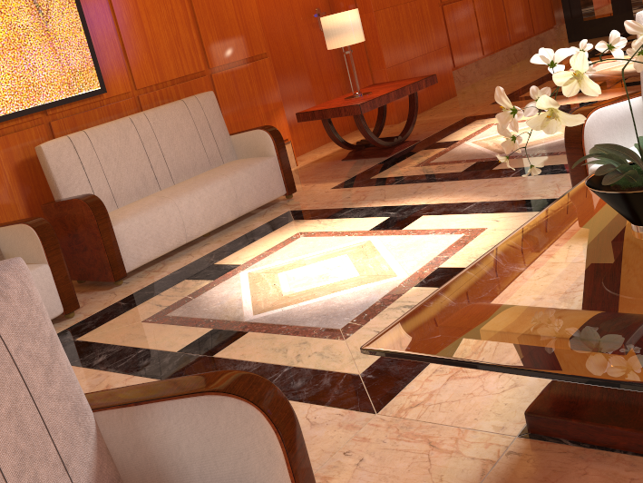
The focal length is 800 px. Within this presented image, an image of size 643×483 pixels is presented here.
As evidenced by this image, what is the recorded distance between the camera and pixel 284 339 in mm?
3526

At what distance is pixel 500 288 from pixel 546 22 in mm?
10542

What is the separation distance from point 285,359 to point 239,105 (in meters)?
3.93

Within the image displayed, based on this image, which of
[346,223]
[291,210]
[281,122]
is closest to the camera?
[346,223]

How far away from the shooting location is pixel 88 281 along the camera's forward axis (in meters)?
5.26

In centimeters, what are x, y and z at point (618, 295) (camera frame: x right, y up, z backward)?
(72, -13, -196)

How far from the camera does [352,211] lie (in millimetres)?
5355

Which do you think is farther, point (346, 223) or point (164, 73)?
point (164, 73)

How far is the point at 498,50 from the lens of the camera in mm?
10604

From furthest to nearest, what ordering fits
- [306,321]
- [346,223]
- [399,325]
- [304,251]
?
[346,223]
[304,251]
[306,321]
[399,325]

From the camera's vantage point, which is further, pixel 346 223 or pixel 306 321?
pixel 346 223

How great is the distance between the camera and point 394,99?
6.78 meters

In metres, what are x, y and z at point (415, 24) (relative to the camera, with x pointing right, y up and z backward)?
(1.04, 2.39, -8.74)

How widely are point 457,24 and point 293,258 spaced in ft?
19.9

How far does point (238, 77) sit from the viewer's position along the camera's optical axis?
6.83m

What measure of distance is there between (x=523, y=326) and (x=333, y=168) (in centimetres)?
512

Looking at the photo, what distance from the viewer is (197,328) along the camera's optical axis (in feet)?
12.9

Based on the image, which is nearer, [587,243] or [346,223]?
[587,243]

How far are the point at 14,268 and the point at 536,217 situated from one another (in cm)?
168

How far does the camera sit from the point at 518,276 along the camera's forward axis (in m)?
2.23

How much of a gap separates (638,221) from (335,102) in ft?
16.1

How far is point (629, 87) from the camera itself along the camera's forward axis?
23.8 ft

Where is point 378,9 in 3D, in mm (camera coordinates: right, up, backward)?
(592, 2396, -8191)
